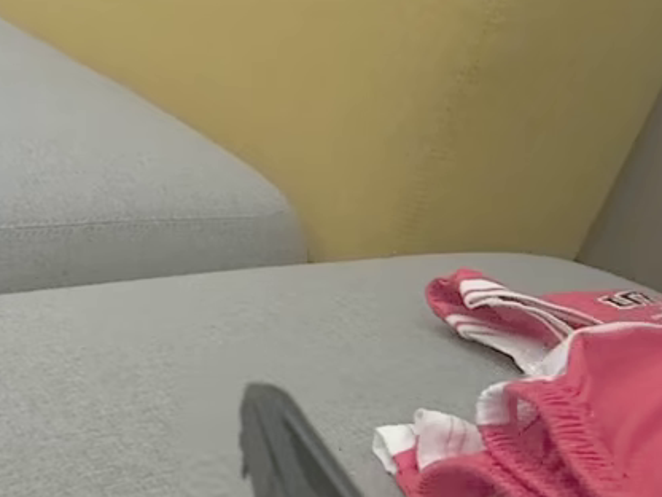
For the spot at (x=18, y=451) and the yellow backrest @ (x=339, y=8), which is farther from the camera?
The yellow backrest @ (x=339, y=8).
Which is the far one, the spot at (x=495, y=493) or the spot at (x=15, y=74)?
The spot at (x=15, y=74).
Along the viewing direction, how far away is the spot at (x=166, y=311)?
16.3 inches.
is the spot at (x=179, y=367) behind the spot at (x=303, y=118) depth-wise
No.
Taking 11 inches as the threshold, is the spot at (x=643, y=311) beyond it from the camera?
Yes.
